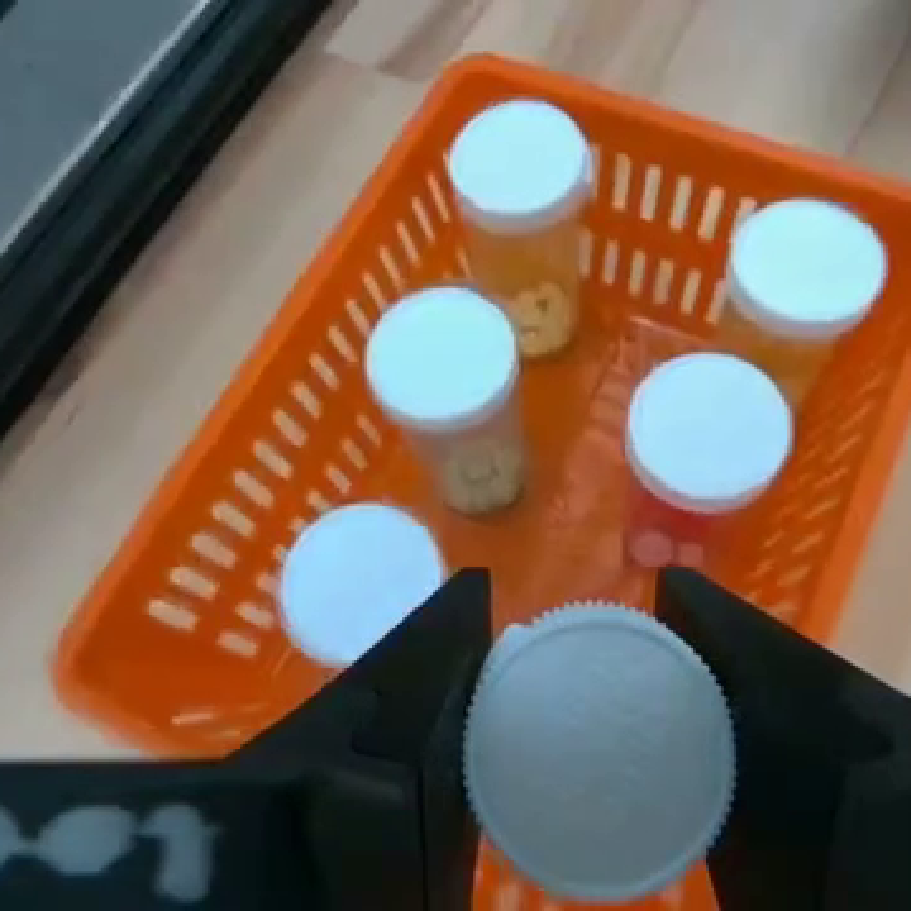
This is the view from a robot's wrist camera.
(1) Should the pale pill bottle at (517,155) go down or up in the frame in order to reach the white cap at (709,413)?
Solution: Down
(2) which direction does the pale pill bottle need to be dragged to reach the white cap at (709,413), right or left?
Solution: Right
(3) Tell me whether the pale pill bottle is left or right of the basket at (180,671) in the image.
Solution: Right
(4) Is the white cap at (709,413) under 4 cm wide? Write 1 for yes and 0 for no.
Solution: 1
